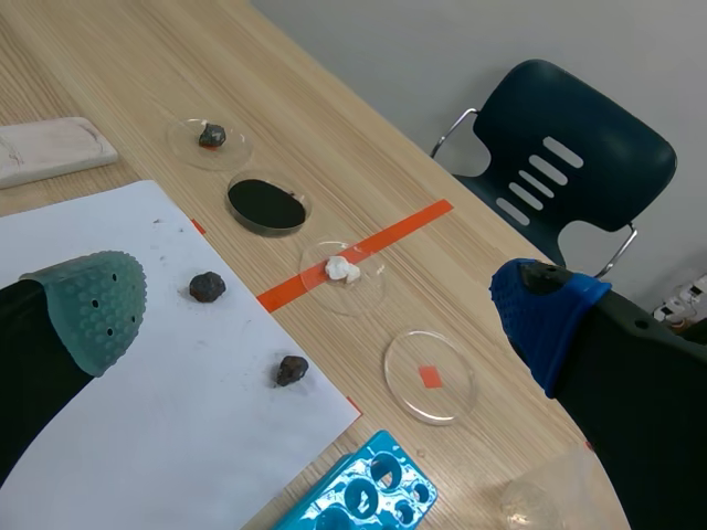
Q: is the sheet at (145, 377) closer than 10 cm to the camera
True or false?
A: false
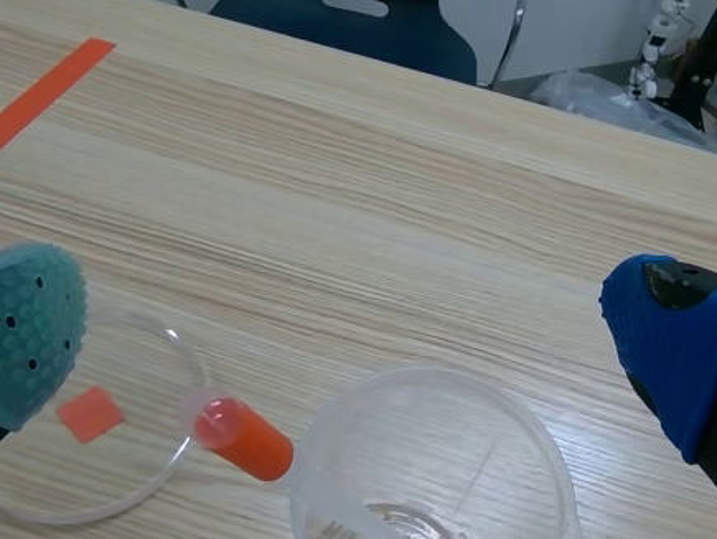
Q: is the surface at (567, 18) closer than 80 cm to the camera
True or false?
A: false
